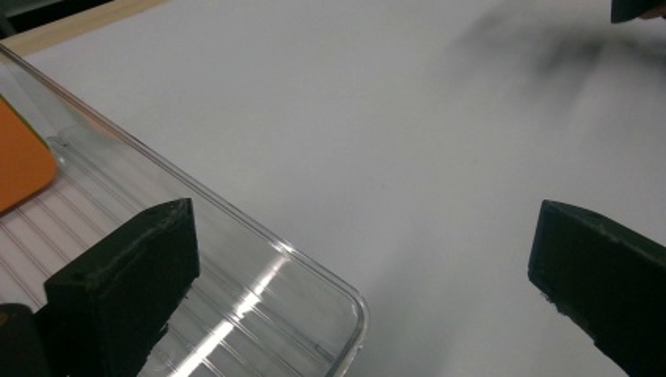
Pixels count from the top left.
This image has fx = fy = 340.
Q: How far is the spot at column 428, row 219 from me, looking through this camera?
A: 208 mm.
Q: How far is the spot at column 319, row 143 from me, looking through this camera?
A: 244 mm.
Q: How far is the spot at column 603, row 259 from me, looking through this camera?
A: 69 mm.
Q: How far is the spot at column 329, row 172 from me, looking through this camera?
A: 229 mm.
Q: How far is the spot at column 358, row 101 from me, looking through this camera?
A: 277 mm.
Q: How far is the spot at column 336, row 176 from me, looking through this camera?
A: 226 mm.
